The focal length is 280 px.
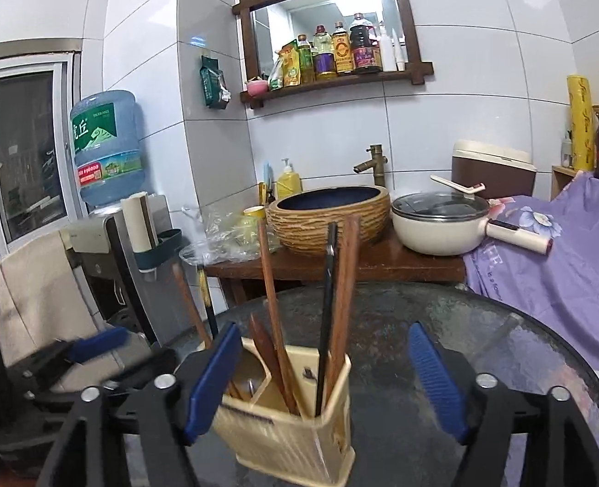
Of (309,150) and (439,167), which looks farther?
(309,150)

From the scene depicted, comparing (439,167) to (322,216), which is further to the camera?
(439,167)

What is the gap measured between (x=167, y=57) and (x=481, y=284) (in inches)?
46.52

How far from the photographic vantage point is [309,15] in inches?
35.23

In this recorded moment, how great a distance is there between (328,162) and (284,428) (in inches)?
41.37

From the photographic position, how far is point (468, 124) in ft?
2.80

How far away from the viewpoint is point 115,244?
29.07 inches

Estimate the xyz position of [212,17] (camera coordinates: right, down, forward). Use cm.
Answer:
(-38.0, -92.1, 84.0)

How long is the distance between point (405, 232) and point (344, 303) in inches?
21.60

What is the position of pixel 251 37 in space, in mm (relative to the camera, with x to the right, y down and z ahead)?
(-228, -891, 977)

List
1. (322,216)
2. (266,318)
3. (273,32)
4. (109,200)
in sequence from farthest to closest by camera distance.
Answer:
1. (273,32)
2. (109,200)
3. (322,216)
4. (266,318)

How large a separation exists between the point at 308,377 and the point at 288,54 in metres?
1.09

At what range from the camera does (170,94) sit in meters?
0.79

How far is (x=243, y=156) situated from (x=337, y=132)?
15.82 inches

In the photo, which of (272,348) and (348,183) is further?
(348,183)

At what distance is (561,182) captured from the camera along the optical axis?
0.72 metres

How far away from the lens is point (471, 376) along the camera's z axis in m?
0.07

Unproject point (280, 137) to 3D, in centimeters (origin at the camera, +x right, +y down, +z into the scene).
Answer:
(-8.5, -44.6, 113.6)

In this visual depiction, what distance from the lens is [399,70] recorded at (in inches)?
31.97

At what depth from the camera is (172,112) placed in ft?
2.65

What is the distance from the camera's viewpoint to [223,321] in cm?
57.8

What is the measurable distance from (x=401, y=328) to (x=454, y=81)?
3.042ft

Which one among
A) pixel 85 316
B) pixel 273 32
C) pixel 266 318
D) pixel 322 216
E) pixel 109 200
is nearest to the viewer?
pixel 266 318
